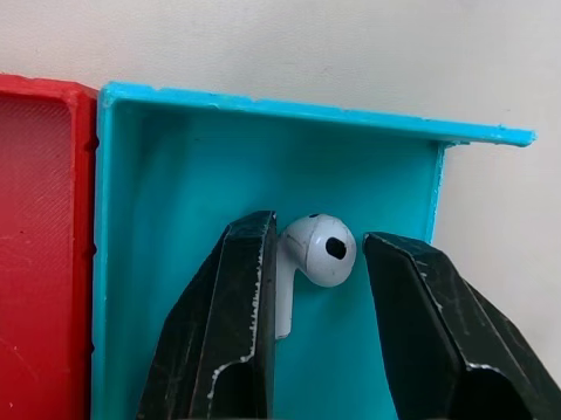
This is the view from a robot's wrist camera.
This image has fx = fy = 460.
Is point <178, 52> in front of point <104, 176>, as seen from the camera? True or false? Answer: False
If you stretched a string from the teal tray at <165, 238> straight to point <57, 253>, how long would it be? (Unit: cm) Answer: 2.1 cm
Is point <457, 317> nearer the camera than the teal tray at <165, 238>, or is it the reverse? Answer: Point <457, 317>
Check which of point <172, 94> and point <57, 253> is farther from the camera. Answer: Point <57, 253>
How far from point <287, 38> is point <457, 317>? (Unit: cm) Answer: 7.0 cm
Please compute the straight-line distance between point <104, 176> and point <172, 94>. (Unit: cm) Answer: 1.6 cm
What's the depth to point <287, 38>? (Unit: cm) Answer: 10.3 cm
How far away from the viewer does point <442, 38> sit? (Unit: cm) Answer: 10.9 cm
